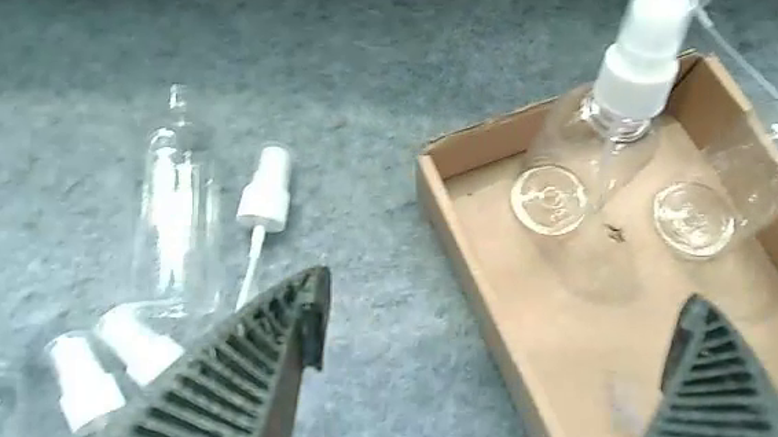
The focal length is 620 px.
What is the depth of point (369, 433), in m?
0.270
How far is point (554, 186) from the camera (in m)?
0.315
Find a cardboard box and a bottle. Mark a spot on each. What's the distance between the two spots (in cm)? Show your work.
Cardboard box: pixel (580, 349), depth ~ 28.4 cm
Bottle: pixel (593, 143), depth ~ 23.2 cm
Difference across the image ~ 9.3 cm
Depth difference = 28.4 - 23.2 = 5.2 cm
Total distance = sqrt(difference across the image**2 + depth difference**2) = sqrt(9.3**2 + 5.2**2) = 10.7 cm
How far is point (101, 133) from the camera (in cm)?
32.5
